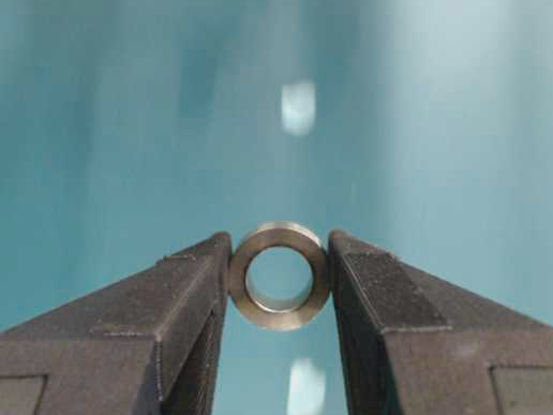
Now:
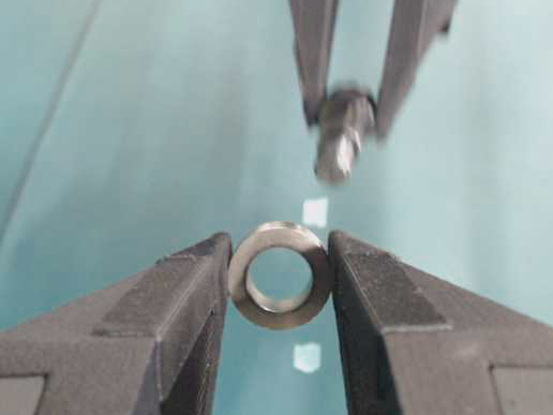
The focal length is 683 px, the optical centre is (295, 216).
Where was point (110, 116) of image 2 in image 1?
out of view
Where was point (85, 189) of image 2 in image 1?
[4, 1]
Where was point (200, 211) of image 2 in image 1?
[152, 12]
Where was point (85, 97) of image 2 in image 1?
out of view
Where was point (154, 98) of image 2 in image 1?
out of view
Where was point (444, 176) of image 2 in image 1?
out of view
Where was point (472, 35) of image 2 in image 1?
out of view
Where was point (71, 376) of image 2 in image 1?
on the gripper
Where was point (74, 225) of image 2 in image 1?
[0, 54]
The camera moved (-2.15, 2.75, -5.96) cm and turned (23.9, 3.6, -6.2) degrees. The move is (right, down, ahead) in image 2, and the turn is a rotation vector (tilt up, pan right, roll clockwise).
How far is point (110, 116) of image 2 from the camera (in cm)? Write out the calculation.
In image 1: out of view, so can't triangulate
Estimated depth ≈ 33.9 cm
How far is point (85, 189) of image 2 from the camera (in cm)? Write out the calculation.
In image 1: (4, 1)
Lens distortion: small
Without the rotation = (4, 1) rotated by (-23.9, -3.6, 6.2) degrees = (-23, 259)
Disparity in x = -23 - 85 = -108 px
Pixels from centre = -23 - 295 = -318 px
Depth = (focal length * move right - pixels from centre * move ahead) / disparity = (683 * (-2.15) - (-318) * (-5.96)) / (-108) = (-1468.45 - 1895.28) / (-108) = -3363.73 / (-108) = 31.1 cm
